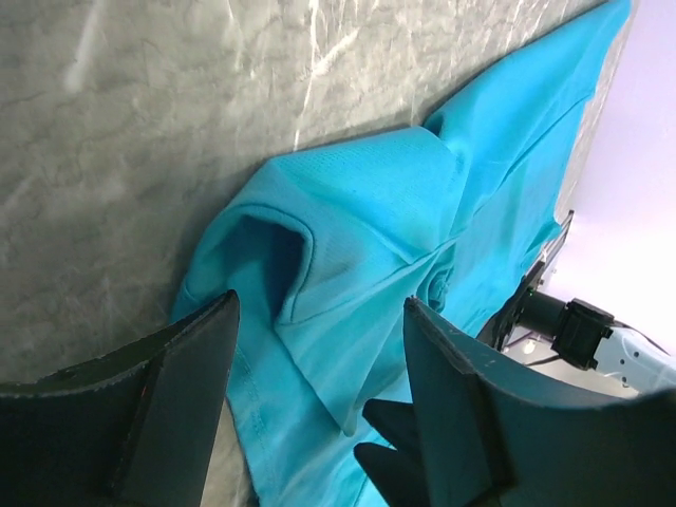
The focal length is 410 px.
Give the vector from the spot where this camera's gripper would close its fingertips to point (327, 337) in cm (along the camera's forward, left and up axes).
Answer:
(6.6, -0.1, -2.5)

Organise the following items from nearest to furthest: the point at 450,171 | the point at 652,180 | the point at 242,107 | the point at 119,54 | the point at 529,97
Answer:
the point at 119,54
the point at 242,107
the point at 450,171
the point at 529,97
the point at 652,180

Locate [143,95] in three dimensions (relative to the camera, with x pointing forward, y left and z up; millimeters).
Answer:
(109, 51, 43)

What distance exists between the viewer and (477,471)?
0.233ft

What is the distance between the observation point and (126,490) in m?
0.076

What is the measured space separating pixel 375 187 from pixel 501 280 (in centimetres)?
35.4

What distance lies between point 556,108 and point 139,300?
398mm

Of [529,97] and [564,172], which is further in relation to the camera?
[564,172]

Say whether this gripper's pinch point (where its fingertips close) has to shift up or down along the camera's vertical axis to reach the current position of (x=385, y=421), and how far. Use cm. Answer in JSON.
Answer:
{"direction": "down", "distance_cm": 8.1}

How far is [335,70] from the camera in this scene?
0.161 metres

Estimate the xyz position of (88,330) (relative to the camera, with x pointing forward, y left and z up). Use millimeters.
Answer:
(120, 73, -22)

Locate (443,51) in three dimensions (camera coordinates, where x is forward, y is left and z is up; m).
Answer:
(0.218, -0.057, 0.109)

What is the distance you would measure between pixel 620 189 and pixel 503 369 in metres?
0.836

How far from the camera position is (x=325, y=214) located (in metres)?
0.157

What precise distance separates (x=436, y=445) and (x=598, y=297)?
939mm

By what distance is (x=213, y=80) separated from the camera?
0.123 meters

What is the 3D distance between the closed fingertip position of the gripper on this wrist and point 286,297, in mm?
21

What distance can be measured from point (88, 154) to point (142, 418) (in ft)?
0.221

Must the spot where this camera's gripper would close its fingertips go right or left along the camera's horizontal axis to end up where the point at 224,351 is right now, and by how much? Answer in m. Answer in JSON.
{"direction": "left", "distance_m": 0.030}

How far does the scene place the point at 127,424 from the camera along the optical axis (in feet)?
0.238

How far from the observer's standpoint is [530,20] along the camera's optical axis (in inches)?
11.73

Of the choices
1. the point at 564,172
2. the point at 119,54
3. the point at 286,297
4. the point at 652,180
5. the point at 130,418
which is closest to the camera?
the point at 130,418

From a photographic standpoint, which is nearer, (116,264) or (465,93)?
(116,264)

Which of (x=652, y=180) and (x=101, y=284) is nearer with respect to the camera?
(x=101, y=284)

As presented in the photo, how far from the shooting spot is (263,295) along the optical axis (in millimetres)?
169

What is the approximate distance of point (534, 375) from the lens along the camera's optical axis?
0.081 meters

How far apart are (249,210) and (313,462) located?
19.1cm
